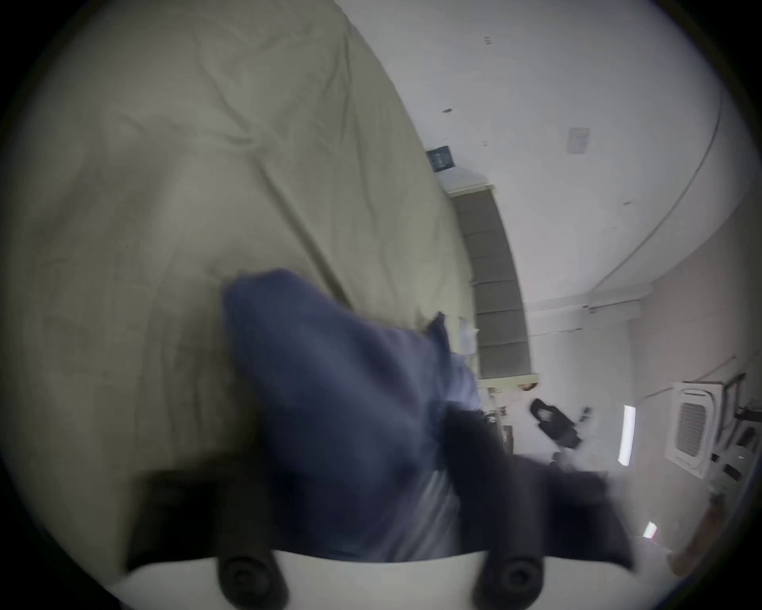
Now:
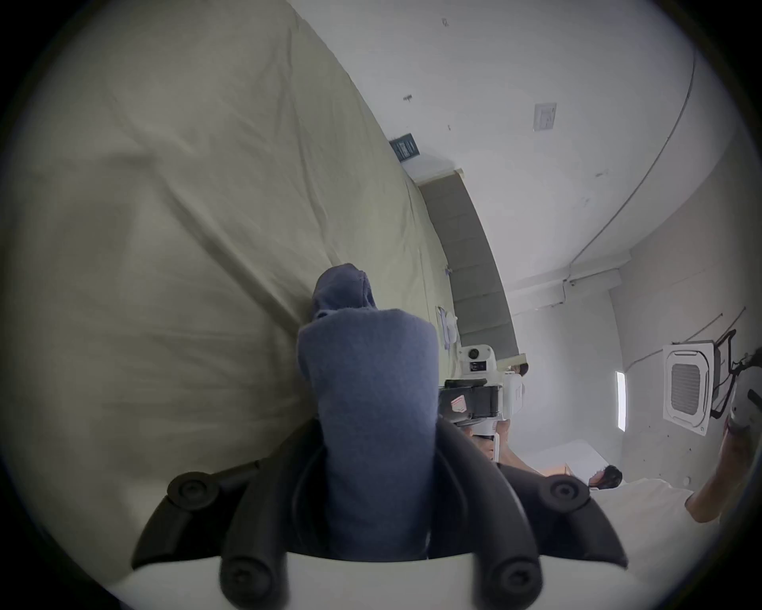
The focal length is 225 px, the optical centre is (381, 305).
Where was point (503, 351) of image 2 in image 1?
[516, 369]
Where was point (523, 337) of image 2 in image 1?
[538, 358]
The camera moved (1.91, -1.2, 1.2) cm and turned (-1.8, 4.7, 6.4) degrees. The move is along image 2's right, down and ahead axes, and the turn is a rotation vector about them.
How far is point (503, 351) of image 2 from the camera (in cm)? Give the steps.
In image 1: (516, 369)
Lens distortion: too large to triangulate
Estimated depth: about 98.0 cm
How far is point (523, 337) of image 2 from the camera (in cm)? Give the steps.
In image 1: (538, 358)
Lens distortion: too large to triangulate
Estimated depth: about 296.5 cm
